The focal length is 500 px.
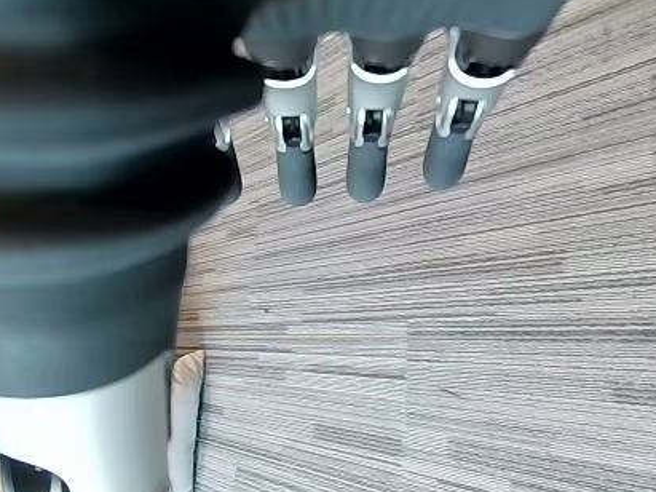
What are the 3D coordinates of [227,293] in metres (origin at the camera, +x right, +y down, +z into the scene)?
(-0.230, 0.110, 1.139)

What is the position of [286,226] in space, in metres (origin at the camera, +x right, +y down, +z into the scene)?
(-0.084, -0.039, 1.037)

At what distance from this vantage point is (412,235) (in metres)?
0.818

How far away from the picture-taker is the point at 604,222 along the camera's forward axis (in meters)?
0.635

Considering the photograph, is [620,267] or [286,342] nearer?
[620,267]

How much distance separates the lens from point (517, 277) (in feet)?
2.257

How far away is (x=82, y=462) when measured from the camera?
0.064 metres

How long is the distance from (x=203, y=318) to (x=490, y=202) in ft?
2.389

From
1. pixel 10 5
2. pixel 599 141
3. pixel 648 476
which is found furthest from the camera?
pixel 599 141

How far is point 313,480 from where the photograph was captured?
2.777 ft

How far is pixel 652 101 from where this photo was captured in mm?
634

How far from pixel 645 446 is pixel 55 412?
2.108 ft

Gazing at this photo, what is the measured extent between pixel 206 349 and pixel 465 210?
688 millimetres

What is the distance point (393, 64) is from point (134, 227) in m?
0.087

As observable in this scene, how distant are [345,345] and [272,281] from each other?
247 millimetres

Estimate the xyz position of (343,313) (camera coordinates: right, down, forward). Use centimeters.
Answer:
(3.0, 12.0, 88.0)

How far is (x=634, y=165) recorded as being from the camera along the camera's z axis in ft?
2.069

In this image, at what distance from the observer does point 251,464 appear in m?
0.959

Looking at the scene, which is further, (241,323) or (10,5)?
(241,323)

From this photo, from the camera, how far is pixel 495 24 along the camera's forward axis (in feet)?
0.258

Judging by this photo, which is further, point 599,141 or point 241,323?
point 241,323

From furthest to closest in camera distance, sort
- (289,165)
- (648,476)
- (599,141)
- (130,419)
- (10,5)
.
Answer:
(599,141)
(648,476)
(289,165)
(130,419)
(10,5)

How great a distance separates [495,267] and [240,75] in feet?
2.287
